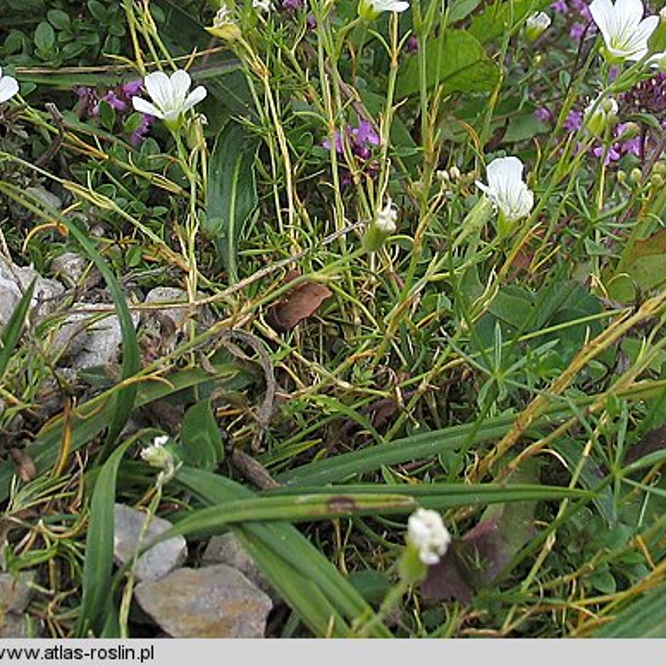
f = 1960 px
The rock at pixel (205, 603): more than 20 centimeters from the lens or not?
Yes
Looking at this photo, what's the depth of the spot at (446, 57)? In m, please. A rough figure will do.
~0.45 meters
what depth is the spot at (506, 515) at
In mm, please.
~381 millimeters
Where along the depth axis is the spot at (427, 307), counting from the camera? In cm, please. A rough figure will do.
~41 centimeters
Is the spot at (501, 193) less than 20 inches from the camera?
Yes
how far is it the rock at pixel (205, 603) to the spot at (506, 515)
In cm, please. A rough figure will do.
~6 centimeters
